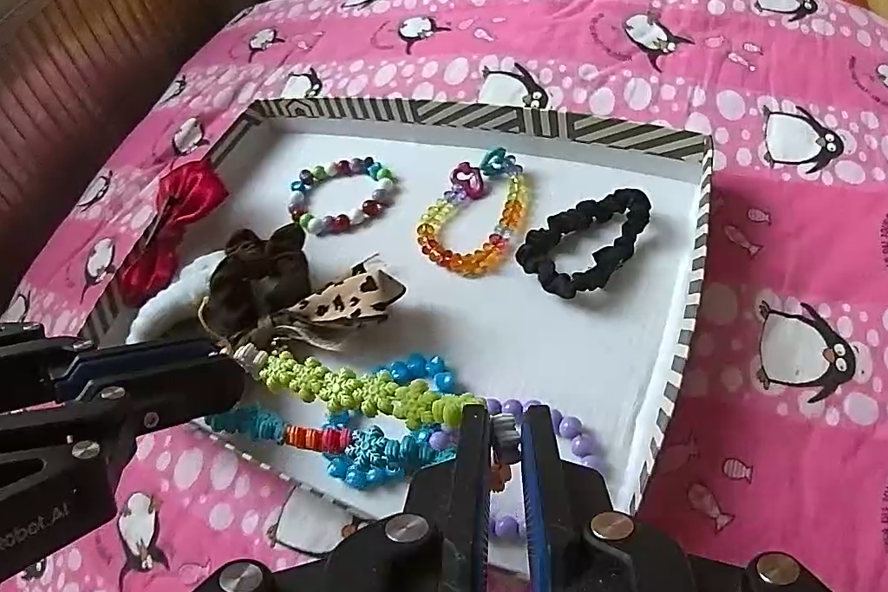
1. length the black scrunchie please
~67 mm.
